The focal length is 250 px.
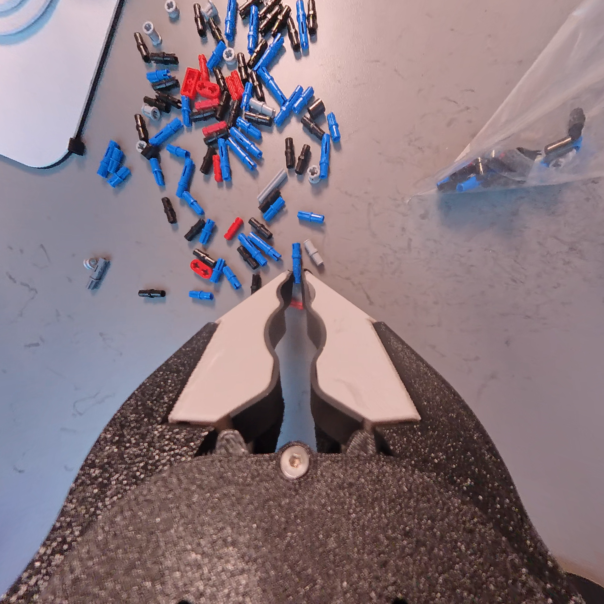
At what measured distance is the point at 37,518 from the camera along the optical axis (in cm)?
18.5

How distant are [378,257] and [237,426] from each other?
119 millimetres

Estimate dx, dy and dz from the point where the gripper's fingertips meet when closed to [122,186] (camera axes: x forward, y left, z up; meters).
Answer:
(0.016, 0.120, 0.063)

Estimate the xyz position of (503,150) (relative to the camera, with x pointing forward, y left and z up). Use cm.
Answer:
(13.6, -10.8, 8.1)

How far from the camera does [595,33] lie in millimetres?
129

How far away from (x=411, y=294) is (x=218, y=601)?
0.462 ft

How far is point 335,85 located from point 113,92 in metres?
0.146

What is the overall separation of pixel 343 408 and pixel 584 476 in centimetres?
16.9

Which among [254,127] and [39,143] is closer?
[254,127]

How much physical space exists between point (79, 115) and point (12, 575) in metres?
0.336

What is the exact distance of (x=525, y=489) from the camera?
14.0 centimetres

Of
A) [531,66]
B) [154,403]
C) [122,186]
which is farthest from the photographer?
[122,186]

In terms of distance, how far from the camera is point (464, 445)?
59 millimetres

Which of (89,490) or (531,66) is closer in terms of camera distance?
(89,490)

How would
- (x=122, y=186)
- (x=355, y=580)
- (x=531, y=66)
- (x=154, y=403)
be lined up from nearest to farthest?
(x=355, y=580), (x=154, y=403), (x=531, y=66), (x=122, y=186)

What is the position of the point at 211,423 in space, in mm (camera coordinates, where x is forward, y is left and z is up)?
(63, 23, -30)

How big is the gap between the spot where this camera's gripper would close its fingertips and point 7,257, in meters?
0.215

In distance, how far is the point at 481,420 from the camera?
14.2 centimetres

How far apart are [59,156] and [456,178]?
25.2 centimetres

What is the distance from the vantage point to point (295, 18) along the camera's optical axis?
15.0 centimetres

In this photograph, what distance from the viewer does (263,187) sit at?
0.156 m

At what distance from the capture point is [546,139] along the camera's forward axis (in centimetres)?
13.4

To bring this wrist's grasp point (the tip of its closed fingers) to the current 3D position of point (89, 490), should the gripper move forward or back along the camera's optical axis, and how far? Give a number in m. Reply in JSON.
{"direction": "back", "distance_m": 0.102}

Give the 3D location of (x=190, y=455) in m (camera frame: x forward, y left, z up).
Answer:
(0.057, 0.025, -0.034)

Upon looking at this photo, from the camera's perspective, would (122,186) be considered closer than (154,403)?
No

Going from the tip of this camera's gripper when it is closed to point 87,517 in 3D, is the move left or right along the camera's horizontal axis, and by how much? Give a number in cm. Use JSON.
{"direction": "left", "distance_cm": 4.0}

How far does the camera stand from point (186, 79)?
155 mm
